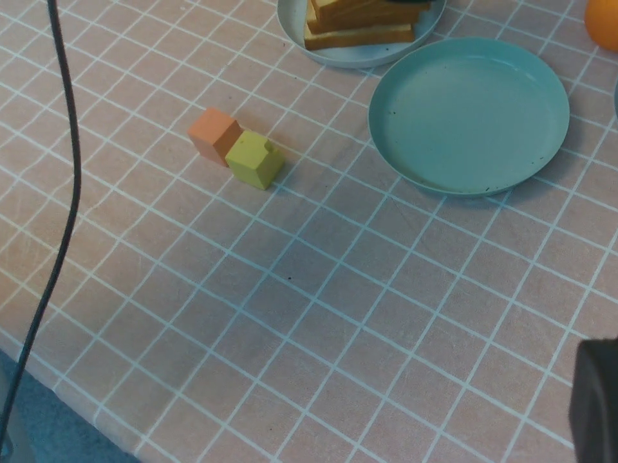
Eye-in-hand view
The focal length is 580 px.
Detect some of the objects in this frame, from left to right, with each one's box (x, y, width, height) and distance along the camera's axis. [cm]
orange block: [187, 107, 56, 60], 54.6 cm
yellow green block: [225, 131, 60, 59], 53.3 cm
gray plate: [277, 0, 170, 68], 62.3 cm
toast slice: [304, 24, 111, 27], 61.5 cm
toast slice: [306, 0, 114, 34], 61.0 cm
teal plate: [368, 38, 202, 158], 57.6 cm

